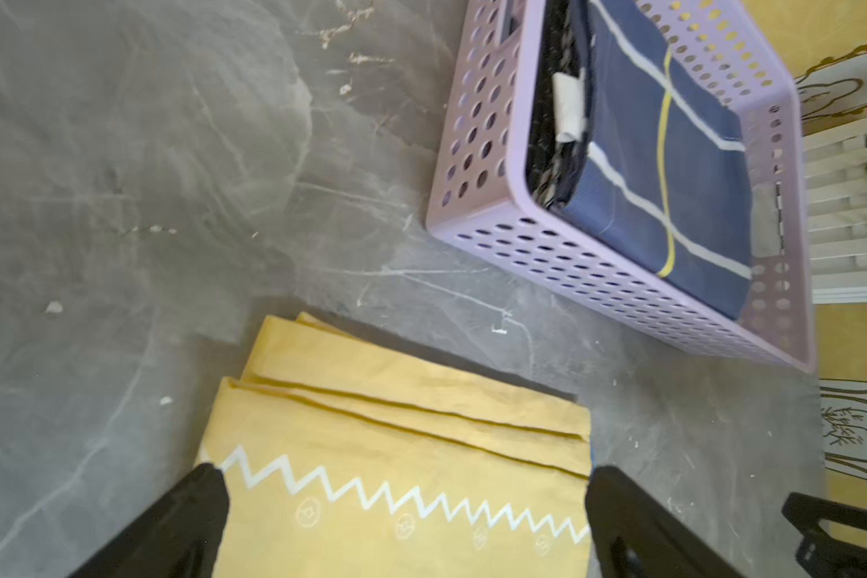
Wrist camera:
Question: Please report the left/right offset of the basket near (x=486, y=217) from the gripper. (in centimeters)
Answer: 4.0 cm to the right

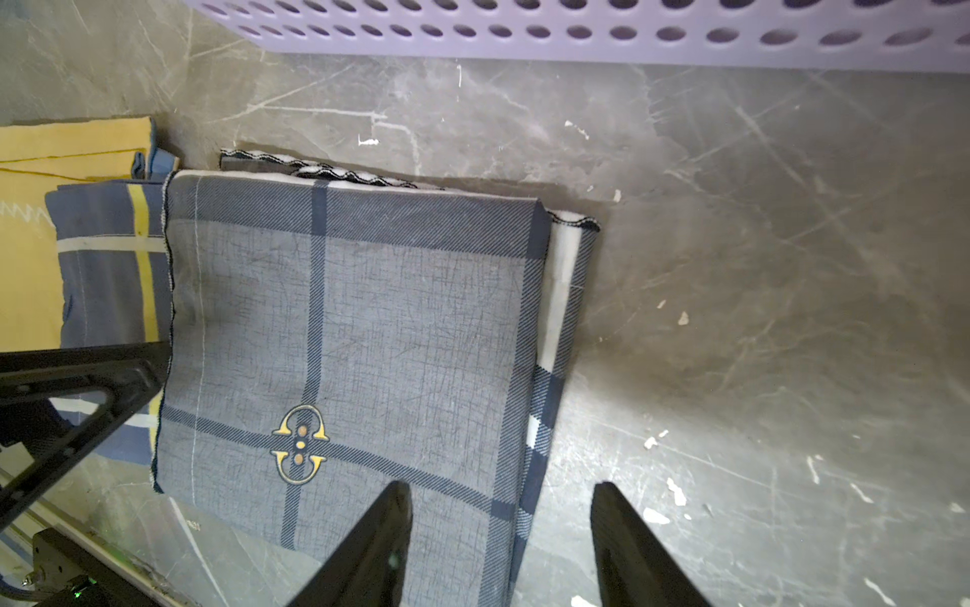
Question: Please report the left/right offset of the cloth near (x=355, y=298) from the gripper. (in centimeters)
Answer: 7.0 cm to the left

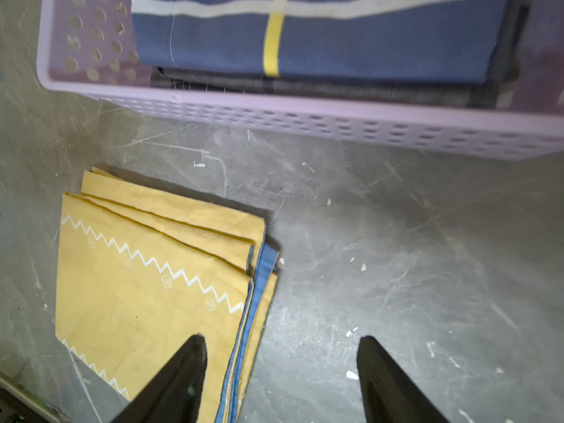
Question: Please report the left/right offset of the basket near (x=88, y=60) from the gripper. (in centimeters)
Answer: 15.8 cm to the left

